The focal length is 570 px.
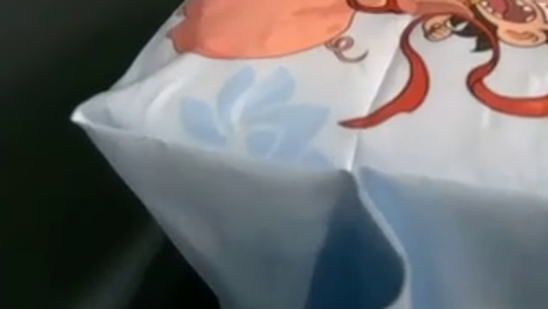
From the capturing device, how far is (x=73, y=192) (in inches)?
8.59

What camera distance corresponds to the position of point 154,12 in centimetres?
31.5

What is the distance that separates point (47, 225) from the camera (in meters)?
0.207

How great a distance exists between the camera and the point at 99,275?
0.627 ft

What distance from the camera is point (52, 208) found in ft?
0.696

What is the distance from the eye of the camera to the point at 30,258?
0.196m

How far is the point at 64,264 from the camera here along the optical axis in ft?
0.636

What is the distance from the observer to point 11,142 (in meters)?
0.237

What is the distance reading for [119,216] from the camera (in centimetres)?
21.0
